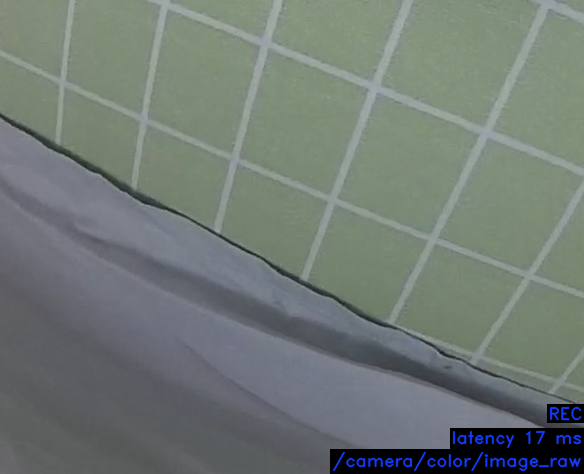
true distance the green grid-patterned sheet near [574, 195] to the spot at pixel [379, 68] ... 3.2 inches
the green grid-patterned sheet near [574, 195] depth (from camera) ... 8.2 inches
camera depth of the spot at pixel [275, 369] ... 10.7 inches
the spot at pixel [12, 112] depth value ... 11.0 inches
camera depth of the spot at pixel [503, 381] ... 10.6 inches
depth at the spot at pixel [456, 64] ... 7.7 inches
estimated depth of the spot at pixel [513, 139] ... 8.0 inches
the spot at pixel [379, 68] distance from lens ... 8.1 inches
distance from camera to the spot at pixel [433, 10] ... 7.4 inches
